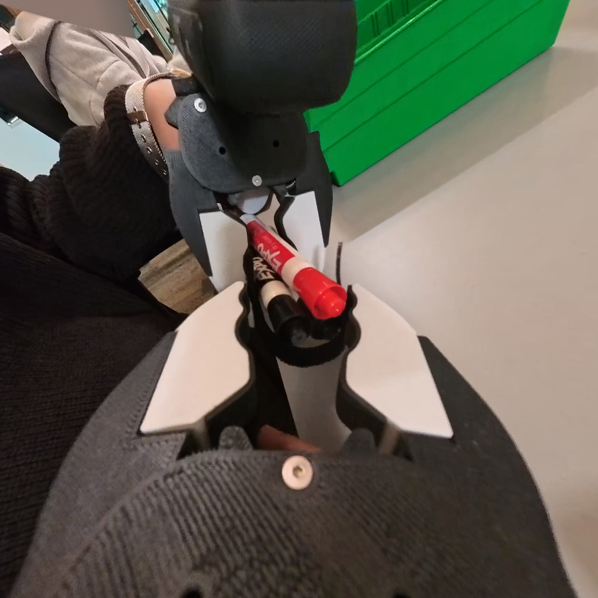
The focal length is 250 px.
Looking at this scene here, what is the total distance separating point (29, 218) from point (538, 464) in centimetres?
43.3

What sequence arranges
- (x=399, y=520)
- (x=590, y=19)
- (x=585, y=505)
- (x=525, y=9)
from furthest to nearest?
(x=590, y=19) → (x=525, y=9) → (x=585, y=505) → (x=399, y=520)

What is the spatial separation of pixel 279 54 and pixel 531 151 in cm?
25.8

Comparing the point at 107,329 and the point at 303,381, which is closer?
the point at 303,381

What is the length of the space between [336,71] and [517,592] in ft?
0.370

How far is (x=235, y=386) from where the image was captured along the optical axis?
0.238ft

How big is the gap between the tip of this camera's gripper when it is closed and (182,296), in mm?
1621

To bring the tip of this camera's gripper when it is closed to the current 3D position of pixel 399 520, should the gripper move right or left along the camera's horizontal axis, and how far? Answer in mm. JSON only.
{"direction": "right", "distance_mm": 18}

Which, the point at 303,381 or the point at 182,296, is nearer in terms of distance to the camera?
the point at 303,381

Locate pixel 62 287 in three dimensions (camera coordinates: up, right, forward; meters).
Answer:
(0.011, -0.232, 0.247)

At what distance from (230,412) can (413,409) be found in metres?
0.049

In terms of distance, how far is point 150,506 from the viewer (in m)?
0.045

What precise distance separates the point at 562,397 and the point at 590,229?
0.115 meters

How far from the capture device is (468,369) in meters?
0.150

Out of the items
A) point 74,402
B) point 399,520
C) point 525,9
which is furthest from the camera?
point 525,9

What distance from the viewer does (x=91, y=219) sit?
0.245 m

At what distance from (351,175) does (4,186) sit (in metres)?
0.354

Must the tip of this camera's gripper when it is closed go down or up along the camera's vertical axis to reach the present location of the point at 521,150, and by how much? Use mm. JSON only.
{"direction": "up", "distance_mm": 121}

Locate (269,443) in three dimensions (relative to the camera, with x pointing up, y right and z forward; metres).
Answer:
(-0.070, -0.014, 0.121)

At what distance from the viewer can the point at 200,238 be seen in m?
0.153

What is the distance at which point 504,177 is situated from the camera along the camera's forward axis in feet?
0.687

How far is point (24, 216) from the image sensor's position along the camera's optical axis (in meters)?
0.245

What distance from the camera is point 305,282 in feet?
0.394

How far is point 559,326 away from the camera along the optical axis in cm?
14.2

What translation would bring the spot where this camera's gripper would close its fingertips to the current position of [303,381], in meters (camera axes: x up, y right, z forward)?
(-0.070, 0.003, 0.046)

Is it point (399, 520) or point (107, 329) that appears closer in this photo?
point (399, 520)

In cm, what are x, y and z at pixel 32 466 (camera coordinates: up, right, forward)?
(-10.4, -16.6, 15.6)
